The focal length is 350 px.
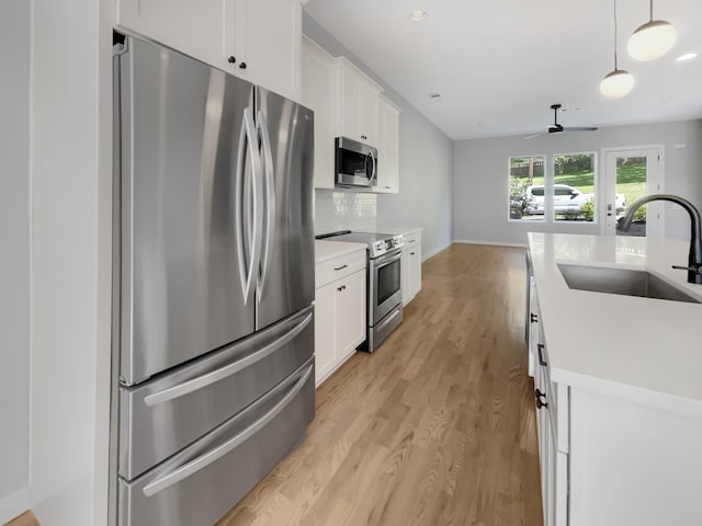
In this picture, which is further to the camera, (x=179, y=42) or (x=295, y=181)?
(x=295, y=181)

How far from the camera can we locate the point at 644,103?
6051mm

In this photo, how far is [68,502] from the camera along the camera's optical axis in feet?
3.70

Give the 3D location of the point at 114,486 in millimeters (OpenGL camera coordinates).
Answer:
(-716, -676, -1047)

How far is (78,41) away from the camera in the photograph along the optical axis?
102 cm

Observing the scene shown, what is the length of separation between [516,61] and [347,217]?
2.88m

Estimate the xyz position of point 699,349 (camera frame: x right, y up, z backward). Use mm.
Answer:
(760, -188, -754)

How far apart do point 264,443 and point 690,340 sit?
57.8 inches

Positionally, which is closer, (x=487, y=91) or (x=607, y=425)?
(x=607, y=425)

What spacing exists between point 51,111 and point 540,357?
184 centimetres

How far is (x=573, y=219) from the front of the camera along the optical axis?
8.60m

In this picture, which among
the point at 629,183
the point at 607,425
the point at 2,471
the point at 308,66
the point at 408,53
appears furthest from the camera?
the point at 629,183

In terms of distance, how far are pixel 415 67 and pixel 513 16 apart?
142 centimetres

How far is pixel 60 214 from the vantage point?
1.13 meters

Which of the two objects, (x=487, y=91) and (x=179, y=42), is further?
(x=487, y=91)

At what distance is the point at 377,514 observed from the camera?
54.6 inches

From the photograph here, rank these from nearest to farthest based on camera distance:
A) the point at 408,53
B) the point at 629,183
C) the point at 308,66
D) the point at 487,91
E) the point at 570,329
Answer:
the point at 570,329 → the point at 308,66 → the point at 408,53 → the point at 487,91 → the point at 629,183

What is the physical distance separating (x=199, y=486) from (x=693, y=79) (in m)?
7.32

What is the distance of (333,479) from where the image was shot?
5.12 ft

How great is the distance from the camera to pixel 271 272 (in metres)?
1.46

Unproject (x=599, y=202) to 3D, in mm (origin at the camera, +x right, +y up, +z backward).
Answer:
(5909, 1448, -8219)

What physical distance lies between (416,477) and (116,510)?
45.5 inches

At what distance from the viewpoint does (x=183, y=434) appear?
3.75 feet
